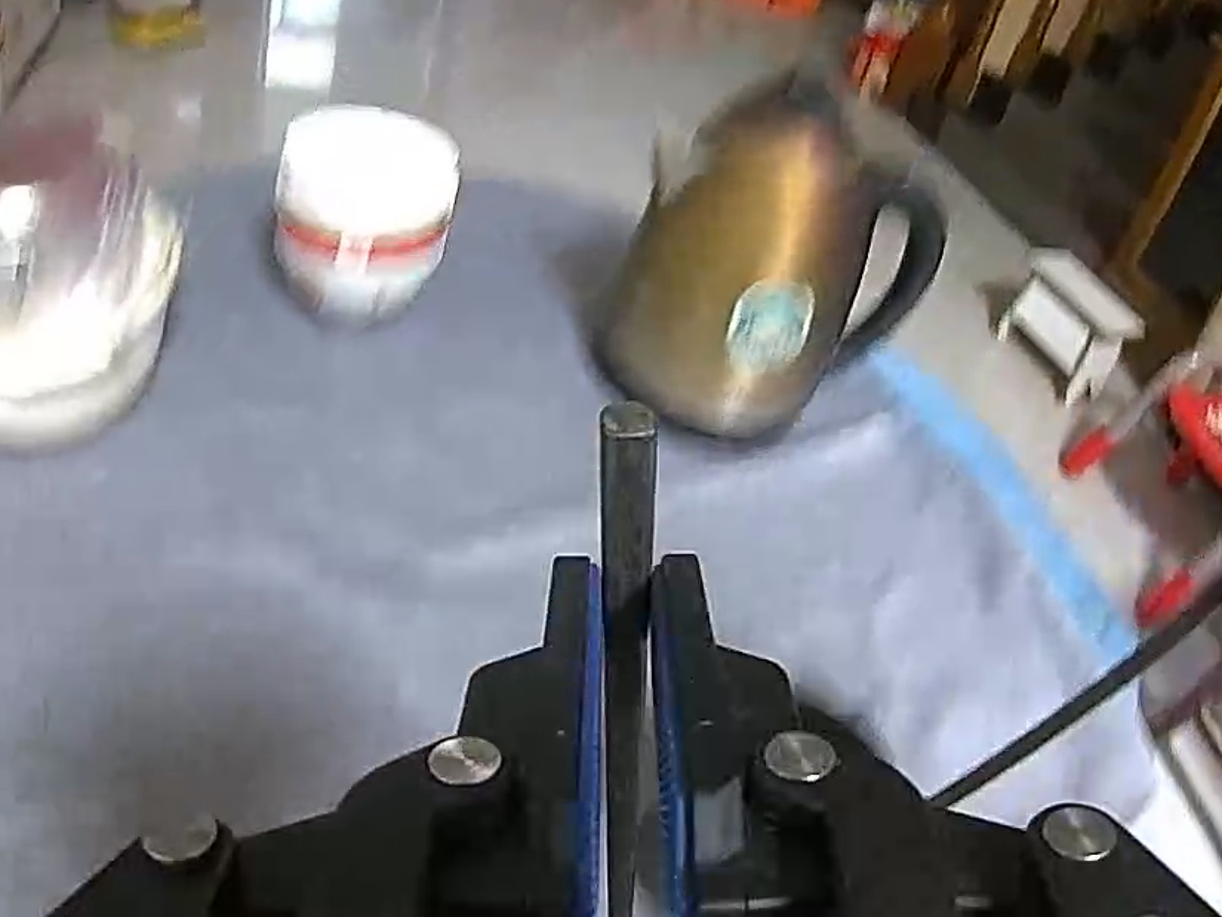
Input: Would the plastic-covered white bowl near (24, 298) sit on the right once the photo is rotated through 180 degrees?
Output: yes
Input: If you ran np.flipud on the photo, which side would the red-banded white bowl near (362, 221) appear on, right or left?
Output: left
